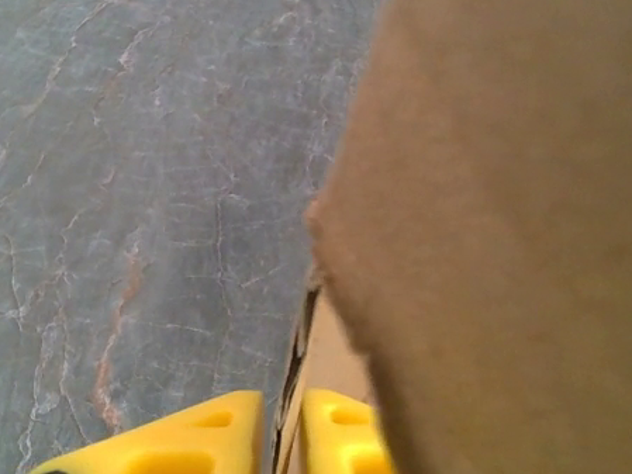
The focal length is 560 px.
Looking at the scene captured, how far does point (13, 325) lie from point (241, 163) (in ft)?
0.481

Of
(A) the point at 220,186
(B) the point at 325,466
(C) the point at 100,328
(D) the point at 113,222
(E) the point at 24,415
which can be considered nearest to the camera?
(B) the point at 325,466

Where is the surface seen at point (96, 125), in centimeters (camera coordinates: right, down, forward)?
(-13.0, -6.6, 31.7)

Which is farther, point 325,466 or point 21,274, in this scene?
point 21,274

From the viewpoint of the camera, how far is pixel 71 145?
307 millimetres

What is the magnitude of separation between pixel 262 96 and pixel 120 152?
9.6cm

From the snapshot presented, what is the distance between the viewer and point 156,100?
1.093ft

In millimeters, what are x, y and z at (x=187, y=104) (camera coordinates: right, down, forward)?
(-79, -82, 335)

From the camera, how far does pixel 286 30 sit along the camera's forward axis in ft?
1.245

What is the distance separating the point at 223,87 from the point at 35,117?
11.5 cm

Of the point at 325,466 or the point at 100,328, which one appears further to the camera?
the point at 100,328

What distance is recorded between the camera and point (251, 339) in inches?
10.58

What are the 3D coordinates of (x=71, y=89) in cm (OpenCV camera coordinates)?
(-15.2, -9.2, 32.8)

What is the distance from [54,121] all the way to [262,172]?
12.8 centimetres

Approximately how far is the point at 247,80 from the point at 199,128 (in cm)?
5.0

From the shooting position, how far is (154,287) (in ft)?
0.899

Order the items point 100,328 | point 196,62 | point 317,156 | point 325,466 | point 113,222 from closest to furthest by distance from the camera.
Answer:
point 325,466
point 100,328
point 113,222
point 317,156
point 196,62

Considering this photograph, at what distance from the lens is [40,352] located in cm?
25.0

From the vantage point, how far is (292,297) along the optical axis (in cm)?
28.3

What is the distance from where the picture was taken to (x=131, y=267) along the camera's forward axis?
0.277 meters

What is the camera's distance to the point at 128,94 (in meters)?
0.332

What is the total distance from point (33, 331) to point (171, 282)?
68mm

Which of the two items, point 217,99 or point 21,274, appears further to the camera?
point 217,99
